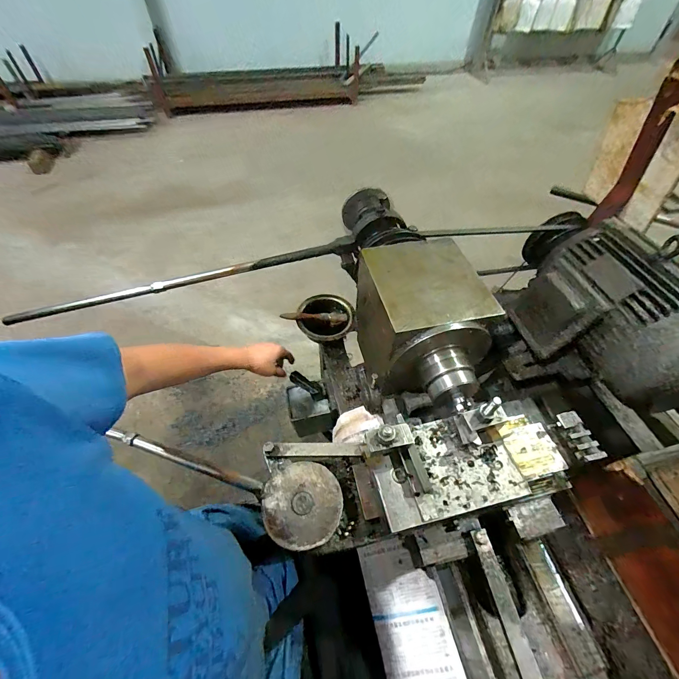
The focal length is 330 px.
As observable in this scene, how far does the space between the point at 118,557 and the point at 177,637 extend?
0.077m

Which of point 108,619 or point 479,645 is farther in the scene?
point 479,645

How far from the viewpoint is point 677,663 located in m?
0.414

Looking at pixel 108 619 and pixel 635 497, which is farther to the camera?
pixel 635 497

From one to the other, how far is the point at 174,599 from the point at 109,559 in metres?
0.068

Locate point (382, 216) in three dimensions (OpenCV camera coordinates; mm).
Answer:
(81, -231, 611)

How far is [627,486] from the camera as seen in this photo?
0.451 m

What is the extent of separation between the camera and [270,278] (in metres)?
1.685

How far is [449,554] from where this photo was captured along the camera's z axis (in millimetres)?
399

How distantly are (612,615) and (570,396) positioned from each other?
38.0 centimetres

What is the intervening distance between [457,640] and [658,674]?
0.312 metres

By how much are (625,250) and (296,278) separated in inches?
52.65

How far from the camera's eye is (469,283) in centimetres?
46.0

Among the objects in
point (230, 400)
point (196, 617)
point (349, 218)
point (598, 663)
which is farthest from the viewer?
point (230, 400)

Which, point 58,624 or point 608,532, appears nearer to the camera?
point 58,624

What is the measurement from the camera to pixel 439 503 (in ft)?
1.256

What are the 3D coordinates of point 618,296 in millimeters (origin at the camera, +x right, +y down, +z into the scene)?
(434, -67, 507)

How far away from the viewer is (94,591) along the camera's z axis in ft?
0.629

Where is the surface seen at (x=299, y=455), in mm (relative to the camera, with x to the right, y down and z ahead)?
(-54, 156, 438)

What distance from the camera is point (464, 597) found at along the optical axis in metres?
0.384

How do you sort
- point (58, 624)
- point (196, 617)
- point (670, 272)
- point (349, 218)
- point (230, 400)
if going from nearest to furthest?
point (58, 624) → point (196, 617) → point (670, 272) → point (349, 218) → point (230, 400)

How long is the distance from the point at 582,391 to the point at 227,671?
0.776 meters

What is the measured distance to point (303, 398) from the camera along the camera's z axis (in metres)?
0.753
